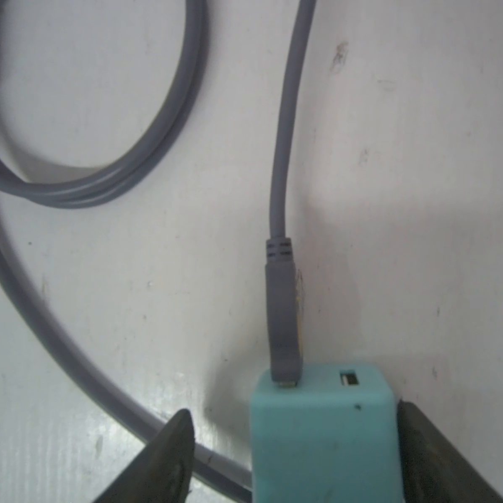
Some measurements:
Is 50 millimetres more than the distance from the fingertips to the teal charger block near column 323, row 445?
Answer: yes
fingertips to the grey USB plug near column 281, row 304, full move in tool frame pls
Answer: left by 2 millimetres; up by 42 millimetres; forward by 4 millimetres
